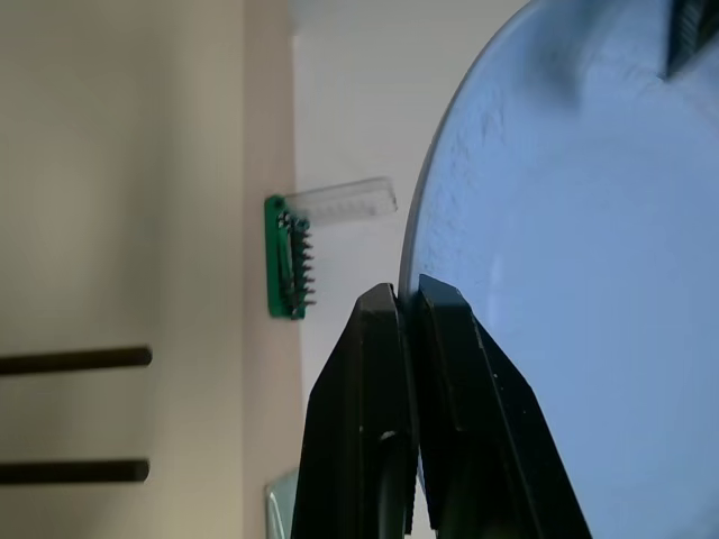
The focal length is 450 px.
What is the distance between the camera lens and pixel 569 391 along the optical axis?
0.127m

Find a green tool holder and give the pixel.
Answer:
[290, 259]

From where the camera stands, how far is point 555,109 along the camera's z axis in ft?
0.433

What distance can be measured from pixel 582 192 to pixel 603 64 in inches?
1.61

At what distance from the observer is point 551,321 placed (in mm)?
127

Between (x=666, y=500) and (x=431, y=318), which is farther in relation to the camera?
(x=666, y=500)

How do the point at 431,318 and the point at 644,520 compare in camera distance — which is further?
the point at 644,520

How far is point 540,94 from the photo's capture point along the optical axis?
0.127 m

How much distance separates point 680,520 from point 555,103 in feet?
0.435

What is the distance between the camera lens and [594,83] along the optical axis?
5.43 inches

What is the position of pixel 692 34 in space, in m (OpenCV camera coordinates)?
(0.110, -0.077, 0.143)

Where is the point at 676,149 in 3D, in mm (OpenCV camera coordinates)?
(114, -42, 155)

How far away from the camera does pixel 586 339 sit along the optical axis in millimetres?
131

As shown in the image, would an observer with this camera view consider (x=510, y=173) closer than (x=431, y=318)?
No

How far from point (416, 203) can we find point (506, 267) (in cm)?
4.6

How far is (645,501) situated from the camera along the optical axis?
0.131 metres

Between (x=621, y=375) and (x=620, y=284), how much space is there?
0.028 metres

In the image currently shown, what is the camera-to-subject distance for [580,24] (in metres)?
0.124
